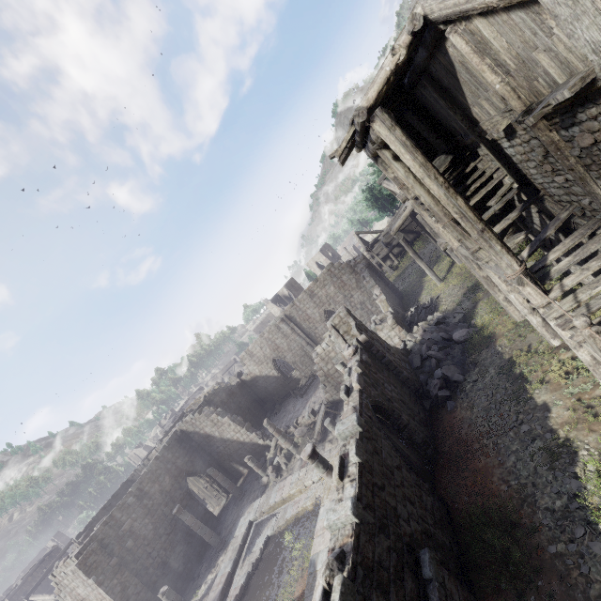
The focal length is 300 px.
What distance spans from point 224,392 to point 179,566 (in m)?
14.7

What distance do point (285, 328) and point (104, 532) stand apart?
1974 cm

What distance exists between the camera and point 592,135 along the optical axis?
538cm

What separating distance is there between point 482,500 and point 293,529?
34.6ft

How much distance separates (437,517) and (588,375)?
18.8ft

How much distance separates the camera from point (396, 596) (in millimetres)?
5461

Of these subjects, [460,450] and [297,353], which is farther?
[297,353]

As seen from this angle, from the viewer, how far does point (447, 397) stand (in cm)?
1249

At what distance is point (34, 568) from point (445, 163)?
6012 centimetres

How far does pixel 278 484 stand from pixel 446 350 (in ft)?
43.3

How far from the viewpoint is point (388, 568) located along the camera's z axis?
573 cm

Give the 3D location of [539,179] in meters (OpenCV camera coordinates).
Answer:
(6.25, -3.16, 7.86)

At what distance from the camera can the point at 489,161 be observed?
9.52 m

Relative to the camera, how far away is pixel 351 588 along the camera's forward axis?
4.96 meters

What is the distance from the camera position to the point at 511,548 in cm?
677

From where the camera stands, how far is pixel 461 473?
953 cm

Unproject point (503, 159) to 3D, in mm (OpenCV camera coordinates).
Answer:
(5751, -3998, 8500)

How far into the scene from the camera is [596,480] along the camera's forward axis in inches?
251

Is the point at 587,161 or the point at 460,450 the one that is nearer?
the point at 587,161

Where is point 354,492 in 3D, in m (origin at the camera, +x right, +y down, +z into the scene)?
(1.18, 4.20, 6.57)

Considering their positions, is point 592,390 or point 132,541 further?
point 132,541

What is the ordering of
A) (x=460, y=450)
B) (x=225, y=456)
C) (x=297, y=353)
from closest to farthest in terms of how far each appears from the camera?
(x=460, y=450) → (x=225, y=456) → (x=297, y=353)

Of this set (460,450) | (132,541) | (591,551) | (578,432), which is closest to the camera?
(591,551)
